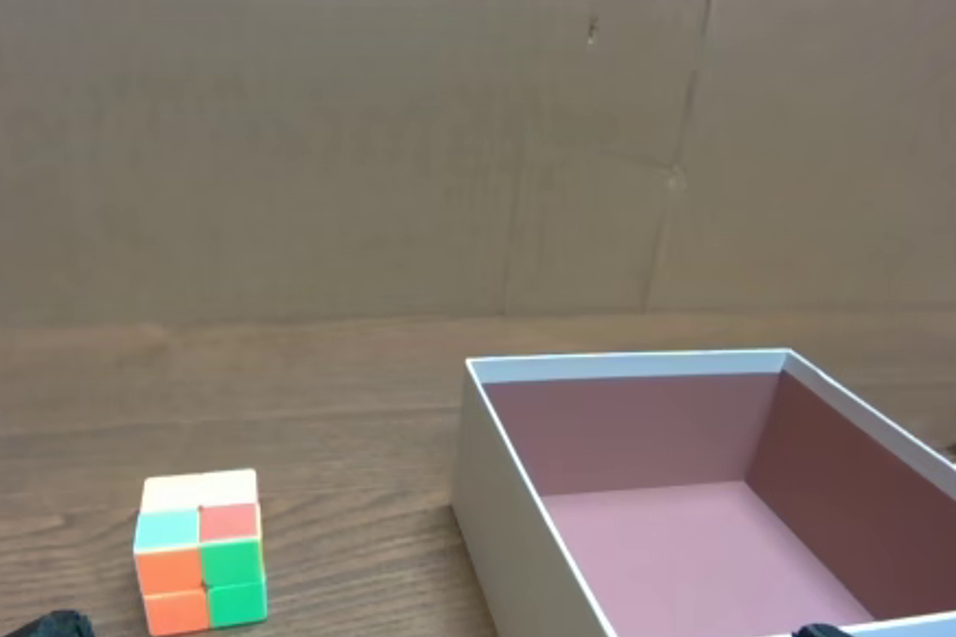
What's the grasp width for the cube at 195,550?
49 millimetres
